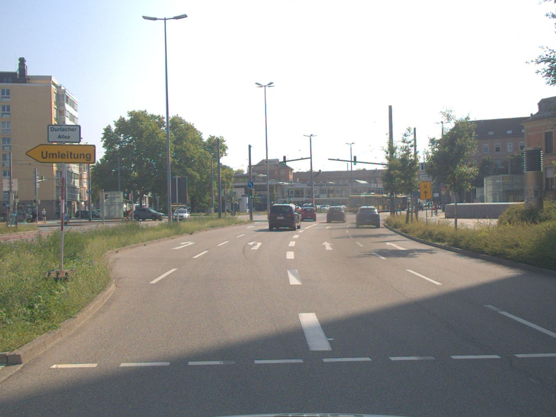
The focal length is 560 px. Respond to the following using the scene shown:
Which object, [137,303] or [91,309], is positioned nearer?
[91,309]

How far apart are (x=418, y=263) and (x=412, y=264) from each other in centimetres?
55

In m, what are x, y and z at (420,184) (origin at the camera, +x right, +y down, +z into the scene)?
(7.46, -1.19, 29.26)

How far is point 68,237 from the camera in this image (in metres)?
17.4

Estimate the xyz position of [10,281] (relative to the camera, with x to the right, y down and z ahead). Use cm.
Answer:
(-422, 110, 897)

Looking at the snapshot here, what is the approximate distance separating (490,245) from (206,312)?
1166 cm

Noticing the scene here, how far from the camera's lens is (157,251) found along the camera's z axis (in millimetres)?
20229

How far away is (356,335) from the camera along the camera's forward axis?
6.82 m

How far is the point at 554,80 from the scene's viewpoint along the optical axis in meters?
12.3

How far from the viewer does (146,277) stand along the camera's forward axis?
41.6ft

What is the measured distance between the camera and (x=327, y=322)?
301 inches

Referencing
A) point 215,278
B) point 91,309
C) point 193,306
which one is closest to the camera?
point 91,309

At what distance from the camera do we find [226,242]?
994 inches

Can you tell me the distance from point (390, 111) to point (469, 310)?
47870 mm

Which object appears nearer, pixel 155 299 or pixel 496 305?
pixel 496 305

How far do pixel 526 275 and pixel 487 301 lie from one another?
4.12m

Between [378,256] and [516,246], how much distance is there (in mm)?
4433

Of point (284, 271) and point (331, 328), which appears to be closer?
point (331, 328)

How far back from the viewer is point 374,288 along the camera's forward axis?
1091cm

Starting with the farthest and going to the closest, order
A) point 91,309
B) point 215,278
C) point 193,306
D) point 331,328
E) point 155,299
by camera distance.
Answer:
point 215,278, point 155,299, point 193,306, point 91,309, point 331,328

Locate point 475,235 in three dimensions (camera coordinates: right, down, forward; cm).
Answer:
(677, 88, 1908)

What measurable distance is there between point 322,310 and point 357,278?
399 cm

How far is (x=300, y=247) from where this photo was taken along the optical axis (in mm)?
22191
